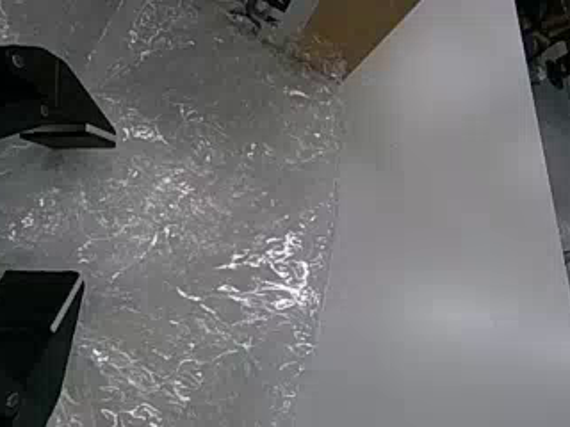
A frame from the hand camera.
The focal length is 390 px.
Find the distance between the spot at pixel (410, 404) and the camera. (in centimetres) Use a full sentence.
The spot at pixel (410, 404) appears at a camera distance of 20.8 cm.
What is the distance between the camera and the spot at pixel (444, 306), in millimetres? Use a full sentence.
The spot at pixel (444, 306) sits 245 mm from the camera.
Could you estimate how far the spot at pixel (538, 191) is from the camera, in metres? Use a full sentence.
The spot at pixel (538, 191) sits 0.367 m from the camera.
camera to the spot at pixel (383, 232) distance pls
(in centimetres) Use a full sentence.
Measured from the camera, the spot at pixel (383, 232) is 23.6 cm away.
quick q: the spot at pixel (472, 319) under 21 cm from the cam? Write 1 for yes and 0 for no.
0
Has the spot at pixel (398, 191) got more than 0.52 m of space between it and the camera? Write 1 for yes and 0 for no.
0
